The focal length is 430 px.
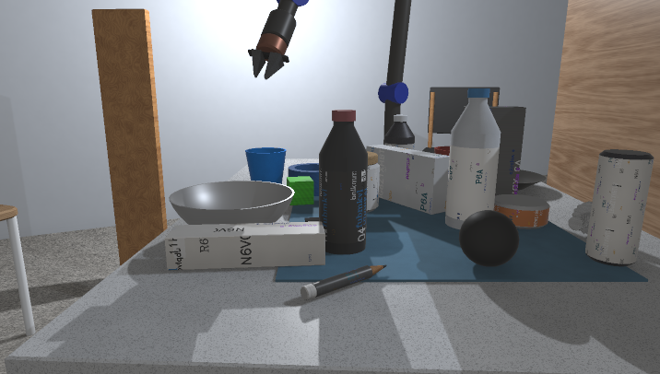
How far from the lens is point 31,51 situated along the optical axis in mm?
2318

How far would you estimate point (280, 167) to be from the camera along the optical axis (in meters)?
0.86

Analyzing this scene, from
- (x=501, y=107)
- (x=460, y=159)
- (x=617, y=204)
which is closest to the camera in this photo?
(x=617, y=204)

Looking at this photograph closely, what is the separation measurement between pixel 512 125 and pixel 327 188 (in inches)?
14.75

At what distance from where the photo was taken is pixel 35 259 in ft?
7.08

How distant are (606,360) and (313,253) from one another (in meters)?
0.30

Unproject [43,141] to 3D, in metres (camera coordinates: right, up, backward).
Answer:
(-1.629, 0.259, -2.427)

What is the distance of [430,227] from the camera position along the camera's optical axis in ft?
2.17

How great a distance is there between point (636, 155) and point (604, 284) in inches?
5.86

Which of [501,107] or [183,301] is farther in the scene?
[501,107]

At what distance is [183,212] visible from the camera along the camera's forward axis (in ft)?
1.89

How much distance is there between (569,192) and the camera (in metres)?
1.17

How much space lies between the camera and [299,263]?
0.51 meters

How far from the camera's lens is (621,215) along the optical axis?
0.50 m

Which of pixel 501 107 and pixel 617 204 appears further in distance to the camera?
pixel 501 107

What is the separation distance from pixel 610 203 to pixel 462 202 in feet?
0.61

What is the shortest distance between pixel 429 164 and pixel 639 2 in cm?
61.8

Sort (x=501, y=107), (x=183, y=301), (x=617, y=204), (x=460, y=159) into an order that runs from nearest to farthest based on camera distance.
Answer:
(x=183, y=301) → (x=617, y=204) → (x=460, y=159) → (x=501, y=107)

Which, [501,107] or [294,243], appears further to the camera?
[501,107]

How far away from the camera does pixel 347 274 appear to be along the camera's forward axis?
460mm

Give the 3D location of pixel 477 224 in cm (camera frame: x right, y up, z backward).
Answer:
(16.8, -4.3, -49.5)

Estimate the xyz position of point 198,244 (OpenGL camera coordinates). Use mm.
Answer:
(-151, -66, -494)

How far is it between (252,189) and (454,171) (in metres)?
0.33
